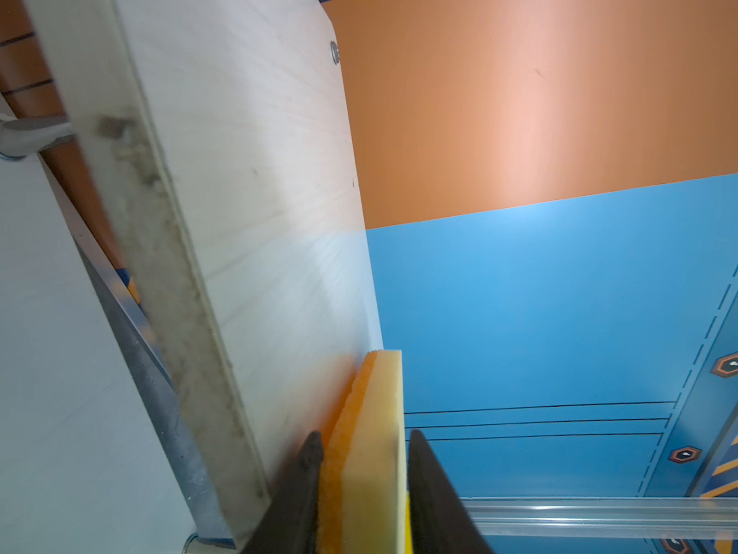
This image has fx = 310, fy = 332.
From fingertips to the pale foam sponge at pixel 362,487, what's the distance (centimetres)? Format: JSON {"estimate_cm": 2.1}
